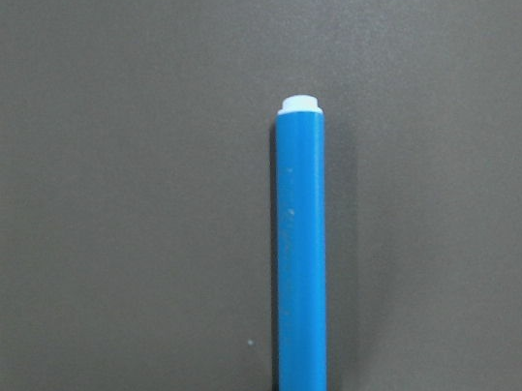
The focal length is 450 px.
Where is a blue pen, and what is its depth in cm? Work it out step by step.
Position in the image: (300, 117)
Edges: (278, 255), (324, 254)
Size in pixels = √((324 - 278)² + (255 - 254)²) = 46 px
Actual size ≈ 1.4 cm
Distance from the camera = focal length · actual size / size in pixels = 450 · 1.4 / 46 = 13.7 cm
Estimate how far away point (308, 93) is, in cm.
15.1
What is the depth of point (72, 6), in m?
0.148
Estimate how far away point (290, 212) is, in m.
0.132
